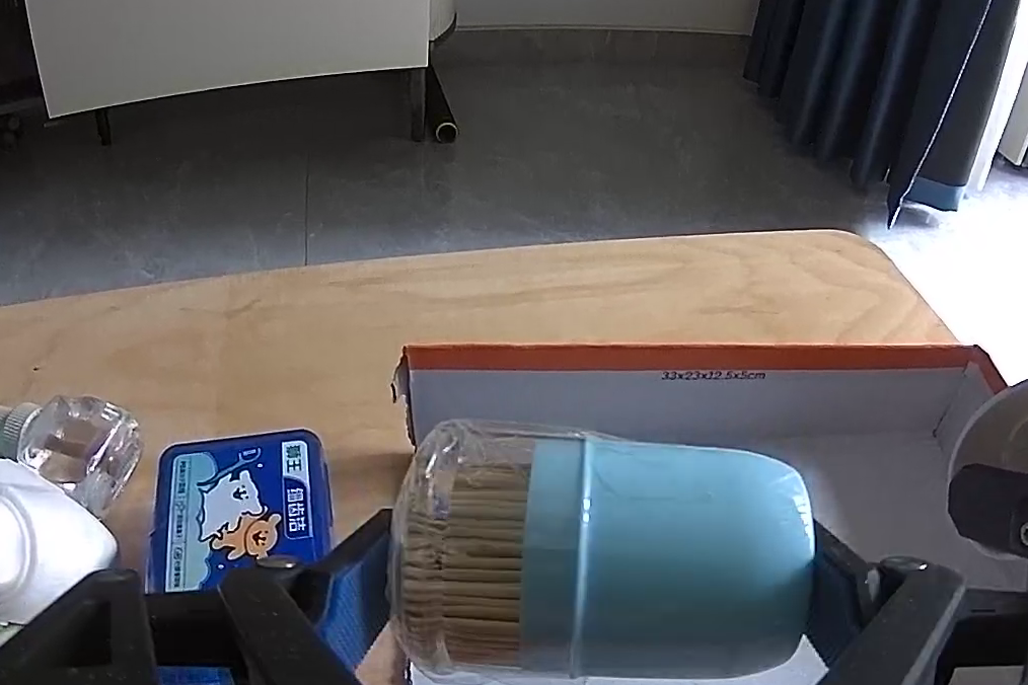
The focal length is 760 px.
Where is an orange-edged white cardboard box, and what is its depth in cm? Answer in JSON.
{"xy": [699, 385], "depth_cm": 27.3}
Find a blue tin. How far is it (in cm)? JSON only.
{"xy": [242, 512], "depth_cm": 21.1}
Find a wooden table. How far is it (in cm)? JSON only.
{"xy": [192, 339], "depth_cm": 30.8}
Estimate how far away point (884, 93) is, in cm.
114.3
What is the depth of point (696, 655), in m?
0.112
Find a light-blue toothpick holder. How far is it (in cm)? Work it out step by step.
Position in the image: (668, 557)
Opposite edges: (391, 546), (813, 568)
Size in pixels = √((813 - 391)² + (568 - 546)²) = 423 px
Actual size ≈ 6.6 cm
Depth = focal length × actual size / size in pixels = 760 × 6.6 / 423 = 11.9 cm
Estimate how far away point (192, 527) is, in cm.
20.4
